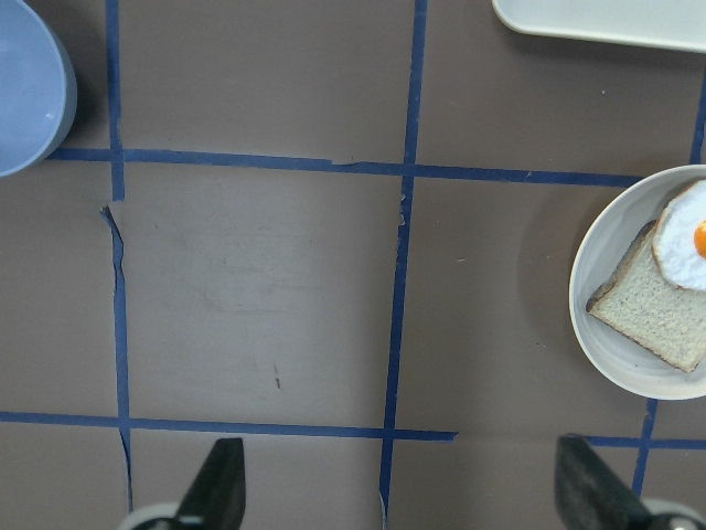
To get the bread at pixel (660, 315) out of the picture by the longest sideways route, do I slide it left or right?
Left.
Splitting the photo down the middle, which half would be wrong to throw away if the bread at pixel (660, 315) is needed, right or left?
Right.
